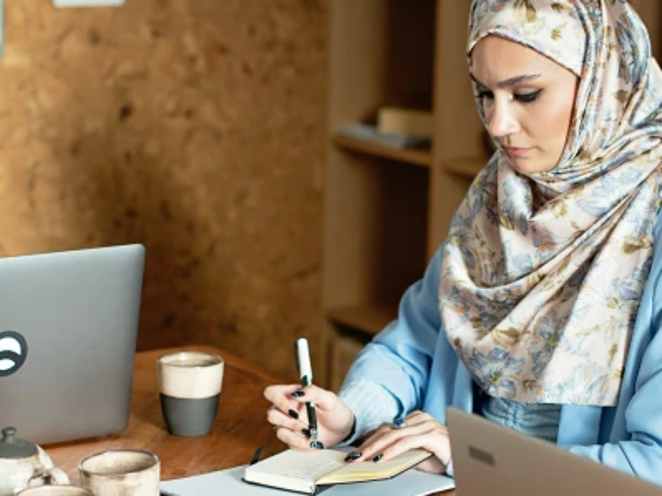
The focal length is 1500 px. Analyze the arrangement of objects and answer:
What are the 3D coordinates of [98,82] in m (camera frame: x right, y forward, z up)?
(-0.59, 3.79, 0.42)

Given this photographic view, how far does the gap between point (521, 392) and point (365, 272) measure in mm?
2096

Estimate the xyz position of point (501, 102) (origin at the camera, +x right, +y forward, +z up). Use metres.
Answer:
(0.23, 2.03, 0.19)

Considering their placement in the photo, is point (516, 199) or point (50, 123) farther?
point (50, 123)

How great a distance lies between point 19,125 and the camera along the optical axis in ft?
12.1

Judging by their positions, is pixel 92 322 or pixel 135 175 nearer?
pixel 92 322

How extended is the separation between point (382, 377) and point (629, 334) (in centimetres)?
38

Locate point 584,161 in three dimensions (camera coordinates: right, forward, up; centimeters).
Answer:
(34, 204, 11)

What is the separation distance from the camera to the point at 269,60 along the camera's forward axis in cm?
406

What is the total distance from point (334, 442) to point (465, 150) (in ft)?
5.82

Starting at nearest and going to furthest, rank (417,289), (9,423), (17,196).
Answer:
(9,423) < (417,289) < (17,196)

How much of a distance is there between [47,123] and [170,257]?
0.51 metres

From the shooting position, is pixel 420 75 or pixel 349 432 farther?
pixel 420 75

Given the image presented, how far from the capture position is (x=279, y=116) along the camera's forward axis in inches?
162

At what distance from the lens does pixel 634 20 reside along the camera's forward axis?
2.06 metres

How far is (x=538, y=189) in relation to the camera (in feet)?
6.95

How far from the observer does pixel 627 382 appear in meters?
1.96

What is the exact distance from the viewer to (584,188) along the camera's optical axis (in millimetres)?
2032

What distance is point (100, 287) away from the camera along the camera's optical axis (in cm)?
184

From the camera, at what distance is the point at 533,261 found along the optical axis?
2.12 metres

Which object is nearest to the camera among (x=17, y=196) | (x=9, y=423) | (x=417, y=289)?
(x=9, y=423)

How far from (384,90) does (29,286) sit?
2384 millimetres

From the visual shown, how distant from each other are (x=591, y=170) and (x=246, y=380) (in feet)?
2.01
